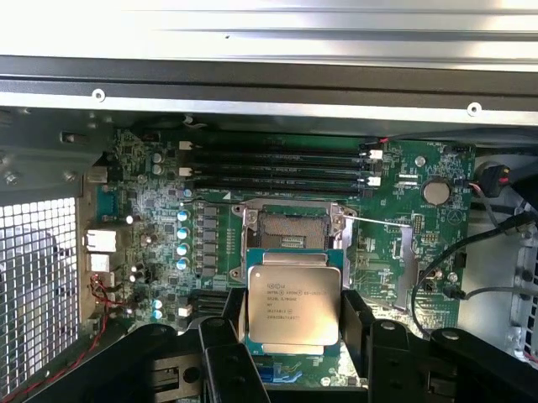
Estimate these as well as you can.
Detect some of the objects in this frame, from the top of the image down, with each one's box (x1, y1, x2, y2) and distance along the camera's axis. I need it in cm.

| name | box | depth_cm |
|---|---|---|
| black cable | [386, 127, 538, 141] | 20.9 |
| green motherboard | [97, 129, 475, 386] | 28.2 |
| blue capacitor | [177, 210, 189, 222] | 27.6 |
| black cable | [410, 212, 535, 337] | 23.1 |
| blue capacitor | [177, 228, 189, 239] | 27.8 |
| blue capacitor | [177, 243, 189, 256] | 27.9 |
| metal CPU socket | [248, 253, 341, 346] | 14.0 |
| blue capacitor | [177, 258, 189, 270] | 28.0 |
| black cable | [463, 286, 538, 301] | 27.6 |

